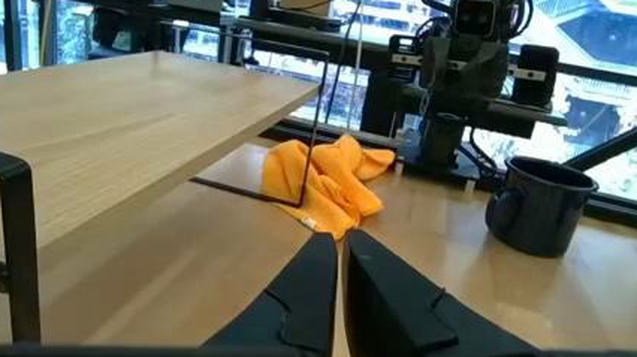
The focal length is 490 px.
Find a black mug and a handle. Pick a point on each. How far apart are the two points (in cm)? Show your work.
Black mug: pixel (536, 208), depth: about 53.1 cm
Handle: pixel (506, 200), depth: about 55.5 cm
Offset in the image plane: about 2.4 cm
Depth offset = 55.5 - 53.1 = 2.4 cm
Distance = sqrt(offset in the image plane^2 + depth offset^2) = sqrt(2.4^2 + 2.4^2) = 3.4 cm
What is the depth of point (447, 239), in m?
0.553
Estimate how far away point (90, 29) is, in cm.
288.6
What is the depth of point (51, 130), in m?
0.265
